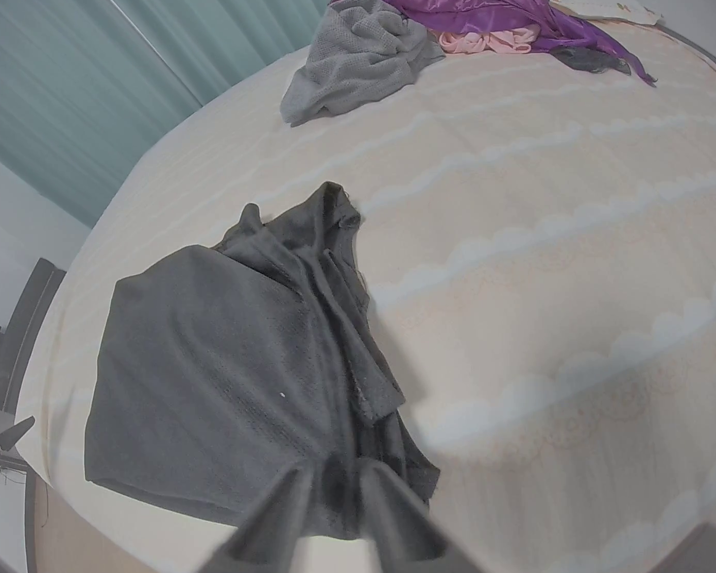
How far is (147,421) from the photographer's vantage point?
16.7 cm

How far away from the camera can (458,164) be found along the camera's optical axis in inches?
7.24

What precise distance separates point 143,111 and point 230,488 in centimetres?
195.3

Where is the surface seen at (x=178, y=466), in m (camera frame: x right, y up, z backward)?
(-0.129, -0.128, -0.140)

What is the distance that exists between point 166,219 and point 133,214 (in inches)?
10.19

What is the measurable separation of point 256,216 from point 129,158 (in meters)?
2.015

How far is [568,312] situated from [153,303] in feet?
1.095

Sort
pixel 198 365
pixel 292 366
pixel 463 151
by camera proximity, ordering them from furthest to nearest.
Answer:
pixel 463 151
pixel 198 365
pixel 292 366

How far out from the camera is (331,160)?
244mm

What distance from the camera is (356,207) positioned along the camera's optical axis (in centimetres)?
19.7

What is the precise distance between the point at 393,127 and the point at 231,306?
0.713ft

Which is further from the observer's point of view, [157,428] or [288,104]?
[288,104]

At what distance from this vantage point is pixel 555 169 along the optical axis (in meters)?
0.155

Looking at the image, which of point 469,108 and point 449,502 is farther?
point 469,108

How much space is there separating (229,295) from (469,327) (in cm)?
16.1

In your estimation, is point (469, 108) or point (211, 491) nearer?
point (211, 491)

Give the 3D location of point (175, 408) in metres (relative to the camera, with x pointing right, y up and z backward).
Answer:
(-0.140, -0.091, -0.163)

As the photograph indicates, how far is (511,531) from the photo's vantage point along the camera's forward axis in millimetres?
69

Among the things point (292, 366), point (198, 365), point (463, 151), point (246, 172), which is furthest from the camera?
point (246, 172)

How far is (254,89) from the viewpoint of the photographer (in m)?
0.661

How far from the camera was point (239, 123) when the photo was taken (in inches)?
18.74

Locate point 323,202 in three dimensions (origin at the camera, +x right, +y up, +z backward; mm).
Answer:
(-23, 58, -181)

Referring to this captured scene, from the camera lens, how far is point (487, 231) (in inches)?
5.83
